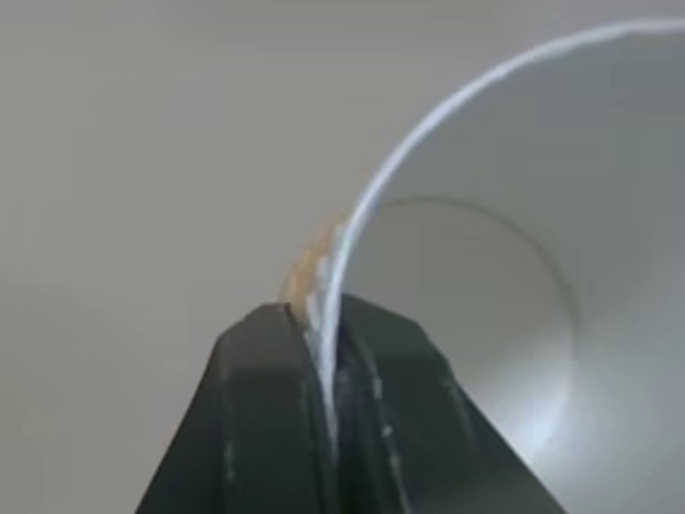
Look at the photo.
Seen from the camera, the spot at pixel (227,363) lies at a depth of 7.7 cm.
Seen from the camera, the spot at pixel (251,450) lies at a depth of 6.8 cm.
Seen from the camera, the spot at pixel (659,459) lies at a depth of 14.1 cm.
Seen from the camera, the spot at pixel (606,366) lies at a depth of 15.5 cm.
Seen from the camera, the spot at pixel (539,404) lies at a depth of 16.1 cm.
